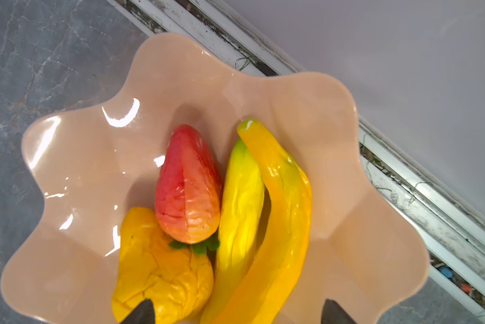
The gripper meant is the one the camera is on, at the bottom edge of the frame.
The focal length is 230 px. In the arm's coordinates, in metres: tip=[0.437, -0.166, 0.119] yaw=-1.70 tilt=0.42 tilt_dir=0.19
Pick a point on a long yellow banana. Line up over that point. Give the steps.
Long yellow banana: pixel (274, 240)
Going straight down, the gripper lands at: (247, 252)
Gap right in the image ≈ 0.018 m
Gap up in the image ≈ 0.012 m
Image right, in the arm's axes = (cos(yaw), sin(yaw)) = (cos(-1.70), sin(-1.70)) = (-0.129, -0.992)
Image up, in the arm's axes = (-sin(yaw), cos(yaw)) = (0.992, -0.129)
Move = gap right × image right + gap up × image up = 0.018 × (-0.129, -0.992) + 0.012 × (0.992, -0.129) = (0.010, -0.019) m
Goal = tip + move = (0.437, -0.166) + (0.010, -0.019) = (0.447, -0.185) m
Distance to move = √(0.010² + (-0.019)²) = 0.021 m
Lined up before the move (within 0.02 m)? 0.021 ≥ 0.02, so no
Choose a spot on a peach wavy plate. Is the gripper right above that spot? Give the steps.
Peach wavy plate: pixel (84, 183)
Going straight down, the gripper lands at: (247, 252)
Gap right in the image ≈ -0.120 m
Gap up in the image ≈ 0.044 m
Image right, in the arm's axes = (cos(yaw), sin(yaw)) = (cos(-1.70), sin(-1.70)) = (-0.129, -0.992)
Image up, in the arm's axes = (-sin(yaw), cos(yaw)) = (0.992, -0.129)
Move = gap right × image right + gap up × image up = -0.120 × (-0.129, -0.992) + 0.044 × (0.992, -0.129) = (0.059, 0.113) m
Goal = tip + move = (0.437, -0.166) + (0.059, 0.113) = (0.496, -0.053) m
Distance to move = √(0.059² + 0.113²) = 0.127 m
Lined up (within 0.02 m)? 0.127 ≥ 0.02, so no
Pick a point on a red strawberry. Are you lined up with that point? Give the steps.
Red strawberry: pixel (187, 187)
Going straight down, the gripper lands at: (247, 252)
Gap right in the image ≈ -0.036 m
Gap up in the image ≈ 0.044 m
Image right, in the arm's axes = (cos(yaw), sin(yaw)) = (cos(-1.70), sin(-1.70)) = (-0.129, -0.992)
Image up, in the arm's axes = (-sin(yaw), cos(yaw)) = (0.992, -0.129)
Move = gap right × image right + gap up × image up = -0.036 × (-0.129, -0.992) + 0.044 × (0.992, -0.129) = (0.048, 0.030) m
Goal = tip + move = (0.437, -0.166) + (0.048, 0.030) = (0.485, -0.136) m
Distance to move = √(0.048² + 0.030²) = 0.057 m
Lined up (within 0.02 m)? 0.057 ≥ 0.02, so no
